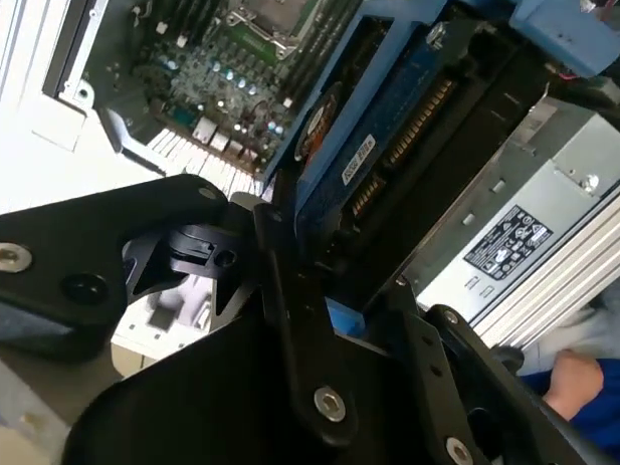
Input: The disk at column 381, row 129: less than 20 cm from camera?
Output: yes
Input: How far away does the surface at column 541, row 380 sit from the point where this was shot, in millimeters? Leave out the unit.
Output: 903
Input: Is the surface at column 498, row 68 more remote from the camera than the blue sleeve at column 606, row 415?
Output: no
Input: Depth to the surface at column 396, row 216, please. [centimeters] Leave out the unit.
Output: 10.0
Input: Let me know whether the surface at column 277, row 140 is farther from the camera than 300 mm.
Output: yes
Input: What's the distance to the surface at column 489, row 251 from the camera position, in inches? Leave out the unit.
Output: 13.9
